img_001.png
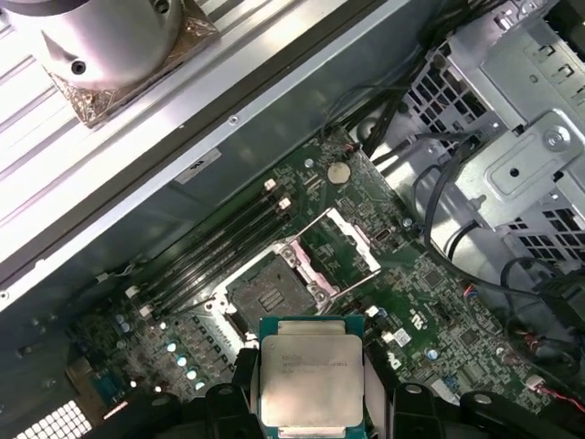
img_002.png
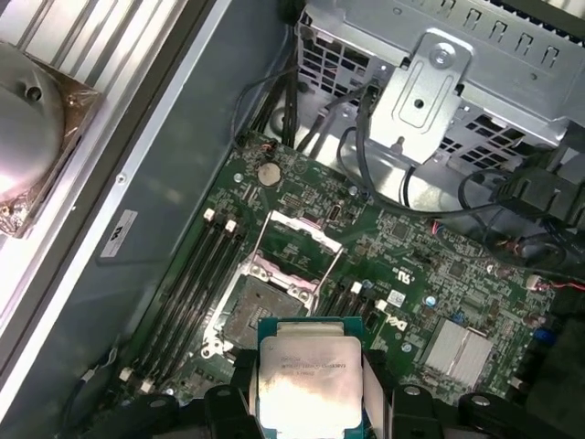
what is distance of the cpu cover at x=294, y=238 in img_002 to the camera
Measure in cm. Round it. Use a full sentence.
Relative to the camera, the cpu cover at x=294, y=238 in img_002 sits at a depth of 31 centimeters.
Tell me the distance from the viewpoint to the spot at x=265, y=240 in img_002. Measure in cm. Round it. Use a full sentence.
The spot at x=265, y=240 in img_002 has a depth from the camera of 31 centimeters.
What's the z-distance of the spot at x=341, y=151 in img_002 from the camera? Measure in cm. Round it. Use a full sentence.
The range from the camera to the spot at x=341, y=151 in img_002 is 33 centimeters.
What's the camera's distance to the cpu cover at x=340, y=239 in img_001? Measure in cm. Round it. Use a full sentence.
The cpu cover at x=340, y=239 in img_001 sits 32 centimeters from the camera.
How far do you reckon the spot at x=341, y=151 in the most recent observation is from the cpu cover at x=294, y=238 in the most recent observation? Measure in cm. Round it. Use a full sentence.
Going straight from the spot at x=341, y=151 in the most recent observation to the cpu cover at x=294, y=238 in the most recent observation covers 9 centimeters.
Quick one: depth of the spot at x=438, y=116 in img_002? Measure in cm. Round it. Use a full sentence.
The estimated depth of the spot at x=438, y=116 in img_002 from the camera is 24 centimeters.
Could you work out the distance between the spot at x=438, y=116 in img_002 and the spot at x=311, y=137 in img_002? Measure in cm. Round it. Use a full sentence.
The segment joining the spot at x=438, y=116 in img_002 and the spot at x=311, y=137 in img_002 has a length of 13 centimeters.
